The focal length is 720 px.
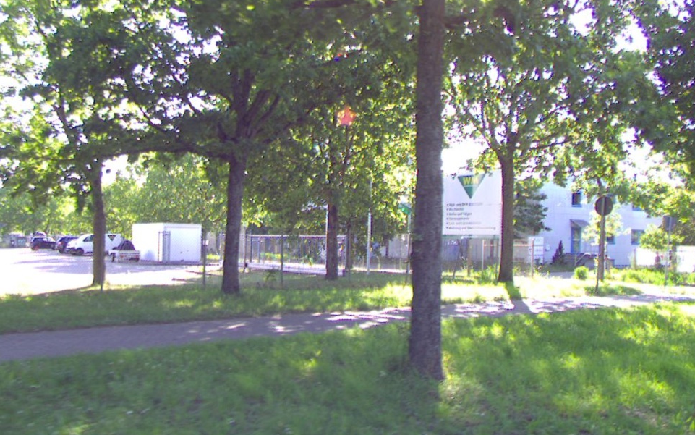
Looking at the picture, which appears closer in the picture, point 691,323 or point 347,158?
point 691,323

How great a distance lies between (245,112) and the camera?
15.0m

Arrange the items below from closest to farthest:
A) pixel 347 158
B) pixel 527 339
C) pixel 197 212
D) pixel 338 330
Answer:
pixel 338 330, pixel 527 339, pixel 347 158, pixel 197 212

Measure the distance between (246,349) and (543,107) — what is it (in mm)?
17491

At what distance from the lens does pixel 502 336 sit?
1119cm

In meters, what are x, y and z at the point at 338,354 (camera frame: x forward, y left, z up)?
(8.39, 0.13, -1.52)

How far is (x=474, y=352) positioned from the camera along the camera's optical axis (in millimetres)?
9335

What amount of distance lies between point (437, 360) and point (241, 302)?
711cm

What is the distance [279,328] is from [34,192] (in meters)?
8.30

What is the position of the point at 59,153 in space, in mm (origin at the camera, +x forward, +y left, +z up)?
(14060, 5897, 1309)

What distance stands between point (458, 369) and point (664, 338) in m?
5.80

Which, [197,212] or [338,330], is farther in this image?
[197,212]

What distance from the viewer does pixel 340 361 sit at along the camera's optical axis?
26.7 ft

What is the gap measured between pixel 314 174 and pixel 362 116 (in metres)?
2.51

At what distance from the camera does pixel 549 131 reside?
25.2 meters

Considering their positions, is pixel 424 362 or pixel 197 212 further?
pixel 197 212

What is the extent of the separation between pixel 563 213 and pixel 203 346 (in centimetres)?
5504

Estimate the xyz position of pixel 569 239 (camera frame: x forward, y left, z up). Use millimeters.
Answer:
(60386, -16850, -1693)

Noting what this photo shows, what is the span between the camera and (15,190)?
14.5m

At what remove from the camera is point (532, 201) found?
57286 millimetres

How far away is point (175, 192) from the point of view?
5128 centimetres

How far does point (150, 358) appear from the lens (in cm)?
719

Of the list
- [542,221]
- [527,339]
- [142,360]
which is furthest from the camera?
[542,221]
